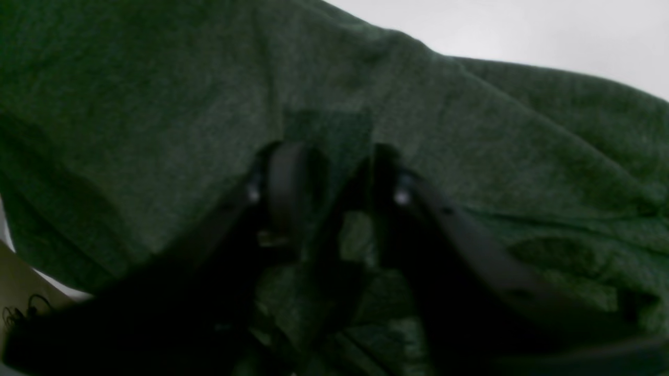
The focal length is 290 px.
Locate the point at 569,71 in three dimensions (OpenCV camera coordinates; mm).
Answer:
(89, -45, 108)

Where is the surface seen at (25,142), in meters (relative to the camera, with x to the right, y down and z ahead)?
(-0.157, -0.023, 0.142)

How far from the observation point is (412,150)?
117mm

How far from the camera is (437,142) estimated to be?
0.114 metres

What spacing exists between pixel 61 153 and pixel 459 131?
18.5cm

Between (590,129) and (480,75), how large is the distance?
0.148 feet

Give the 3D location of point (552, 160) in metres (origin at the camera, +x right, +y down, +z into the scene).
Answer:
(0.083, -0.011, 0.109)

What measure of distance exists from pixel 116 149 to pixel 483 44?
17.1 cm

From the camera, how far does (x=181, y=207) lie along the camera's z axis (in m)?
0.136

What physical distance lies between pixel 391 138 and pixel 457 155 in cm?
2.7

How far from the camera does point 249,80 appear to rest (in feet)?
0.411

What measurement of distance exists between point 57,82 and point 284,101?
11.4 cm

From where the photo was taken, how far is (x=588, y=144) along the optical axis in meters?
0.106

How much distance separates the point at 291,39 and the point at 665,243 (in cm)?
16.5

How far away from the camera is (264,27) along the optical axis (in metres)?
0.119

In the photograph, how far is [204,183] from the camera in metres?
0.134

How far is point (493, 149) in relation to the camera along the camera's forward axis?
0.111 meters

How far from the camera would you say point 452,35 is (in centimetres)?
11.6
